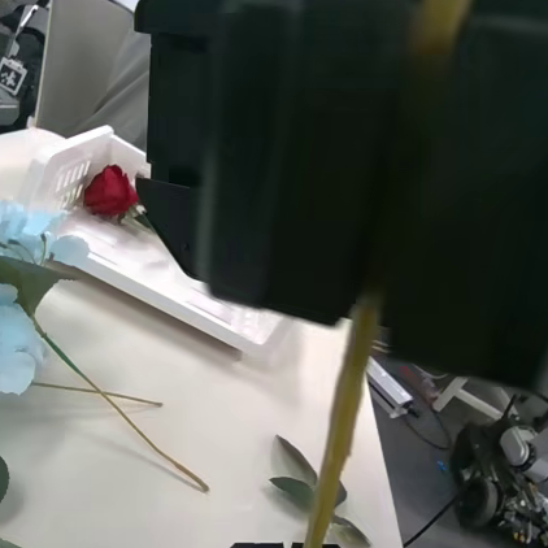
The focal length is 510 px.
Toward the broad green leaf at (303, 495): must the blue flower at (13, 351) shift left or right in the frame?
right

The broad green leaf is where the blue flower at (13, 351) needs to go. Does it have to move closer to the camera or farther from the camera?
farther

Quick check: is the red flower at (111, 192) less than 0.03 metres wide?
no

